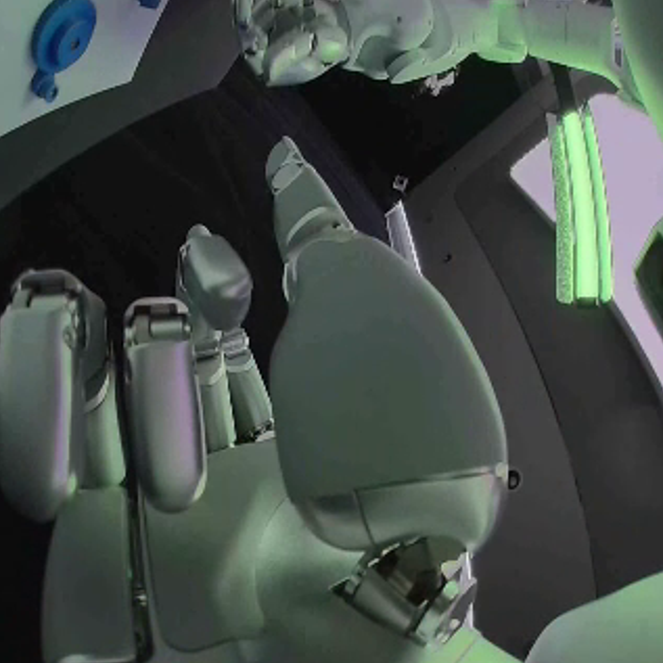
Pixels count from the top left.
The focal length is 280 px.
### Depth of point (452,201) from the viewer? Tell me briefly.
The camera is separated from point (452,201) by 236.3 centimetres.

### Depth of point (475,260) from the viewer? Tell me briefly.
The camera is separated from point (475,260) by 189.9 centimetres.

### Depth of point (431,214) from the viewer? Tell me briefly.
The camera is separated from point (431,214) by 247.5 centimetres.

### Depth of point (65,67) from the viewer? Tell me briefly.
The camera is separated from point (65,67) by 11.4 centimetres.

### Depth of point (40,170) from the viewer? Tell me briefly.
The camera is separated from point (40,170) by 18.9 centimetres.

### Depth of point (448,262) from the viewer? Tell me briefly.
The camera is separated from point (448,262) by 206.1 centimetres.

